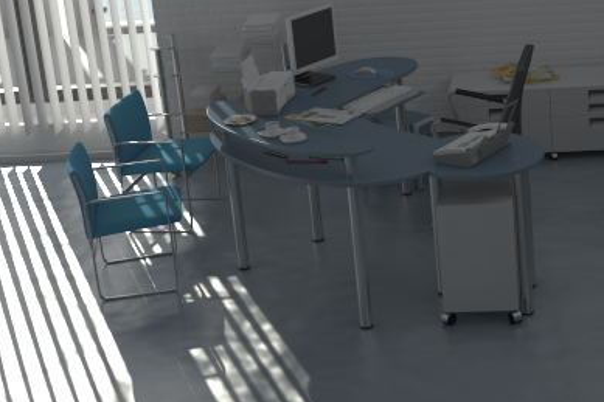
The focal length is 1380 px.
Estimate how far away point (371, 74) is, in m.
7.929
